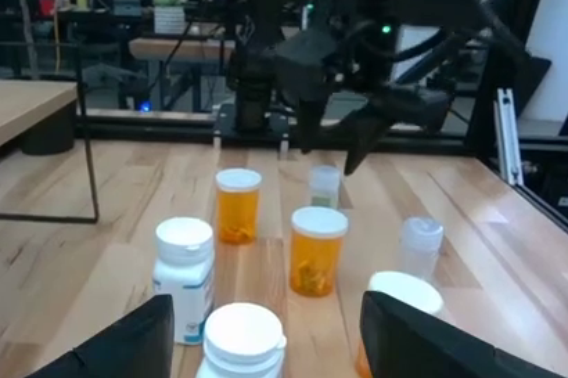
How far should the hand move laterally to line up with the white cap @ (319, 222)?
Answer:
right 0.064 metres
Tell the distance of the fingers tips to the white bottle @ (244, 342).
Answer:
0.109 metres
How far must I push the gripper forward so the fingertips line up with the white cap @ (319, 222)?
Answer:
0.249 metres
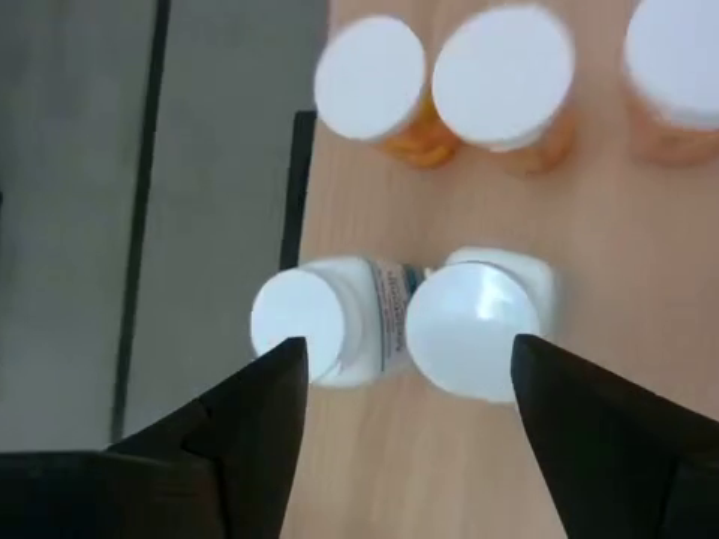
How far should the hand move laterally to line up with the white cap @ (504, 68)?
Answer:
right 0.035 metres
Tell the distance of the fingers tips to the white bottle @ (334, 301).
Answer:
0.058 metres
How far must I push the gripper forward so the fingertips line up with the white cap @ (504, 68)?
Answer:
0.072 metres
